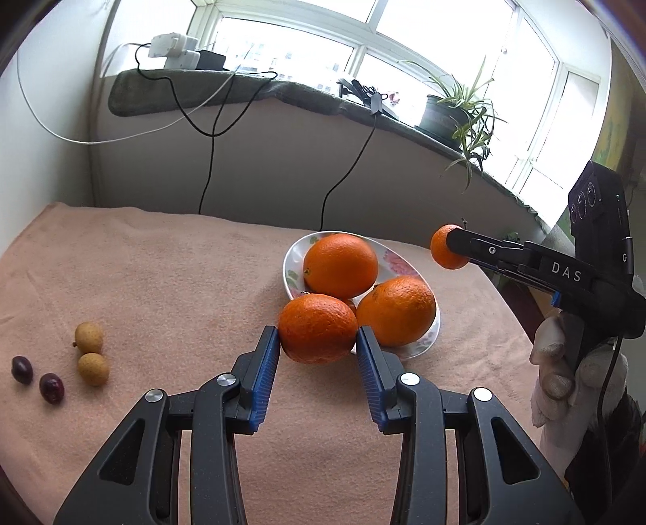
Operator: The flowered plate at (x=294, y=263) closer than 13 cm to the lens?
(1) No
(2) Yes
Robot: 1
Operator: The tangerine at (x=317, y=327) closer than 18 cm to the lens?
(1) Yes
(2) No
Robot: 1
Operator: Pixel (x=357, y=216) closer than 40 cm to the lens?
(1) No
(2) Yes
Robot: 1
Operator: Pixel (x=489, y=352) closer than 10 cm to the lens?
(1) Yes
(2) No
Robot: 2
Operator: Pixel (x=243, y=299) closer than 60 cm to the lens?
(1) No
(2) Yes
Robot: 2
